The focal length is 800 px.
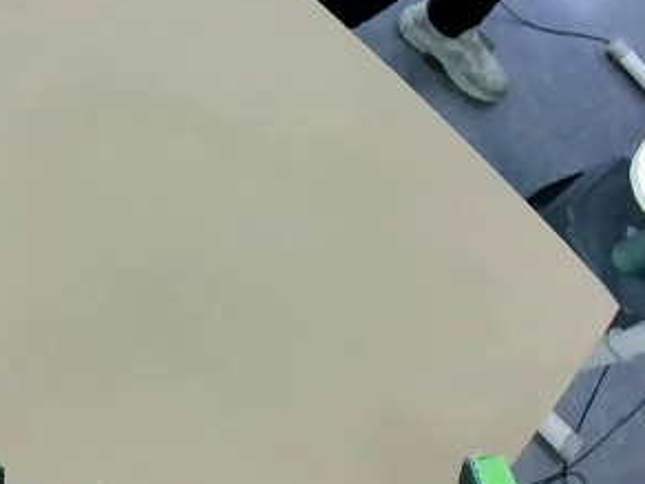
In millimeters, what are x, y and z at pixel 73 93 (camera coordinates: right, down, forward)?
(-229, -140, 716)

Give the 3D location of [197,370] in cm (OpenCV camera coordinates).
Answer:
(-10.7, 11.1, 68.1)

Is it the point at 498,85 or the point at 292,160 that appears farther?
the point at 498,85

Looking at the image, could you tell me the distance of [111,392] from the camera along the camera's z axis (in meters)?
0.65

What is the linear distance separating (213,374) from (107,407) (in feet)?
0.32

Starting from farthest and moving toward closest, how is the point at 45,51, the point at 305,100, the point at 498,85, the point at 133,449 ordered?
1. the point at 498,85
2. the point at 305,100
3. the point at 45,51
4. the point at 133,449

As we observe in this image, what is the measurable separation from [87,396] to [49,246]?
0.446 ft

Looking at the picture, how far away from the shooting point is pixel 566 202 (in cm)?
141.4

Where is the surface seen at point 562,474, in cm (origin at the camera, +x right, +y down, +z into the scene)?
(55.6, 51.7, 172.5)

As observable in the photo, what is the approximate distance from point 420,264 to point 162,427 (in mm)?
290

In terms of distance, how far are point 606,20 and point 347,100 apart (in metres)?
1.65

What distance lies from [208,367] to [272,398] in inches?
2.47

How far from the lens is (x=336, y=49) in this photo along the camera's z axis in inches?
31.97

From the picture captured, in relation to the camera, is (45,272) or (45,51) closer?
(45,272)

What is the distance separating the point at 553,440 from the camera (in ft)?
5.61

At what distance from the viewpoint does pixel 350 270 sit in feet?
2.45

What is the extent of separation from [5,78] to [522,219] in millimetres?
533

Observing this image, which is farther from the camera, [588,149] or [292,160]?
[588,149]

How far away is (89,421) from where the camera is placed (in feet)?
2.10

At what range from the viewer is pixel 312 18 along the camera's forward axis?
81.5cm

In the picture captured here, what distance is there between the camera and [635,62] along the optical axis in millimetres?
2073

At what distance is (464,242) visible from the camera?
0.79m

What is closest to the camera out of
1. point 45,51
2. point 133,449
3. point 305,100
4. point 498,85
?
point 133,449
